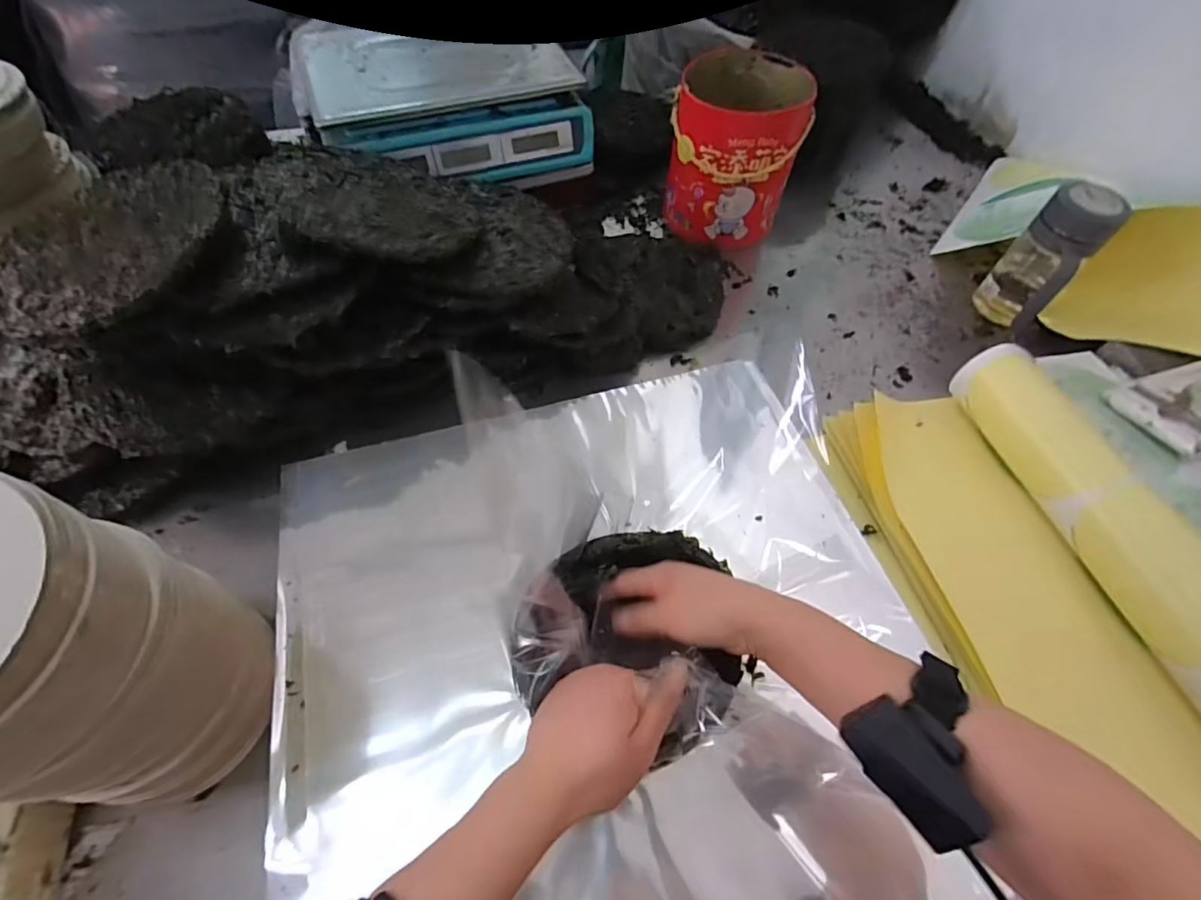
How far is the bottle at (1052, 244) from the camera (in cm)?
66.0
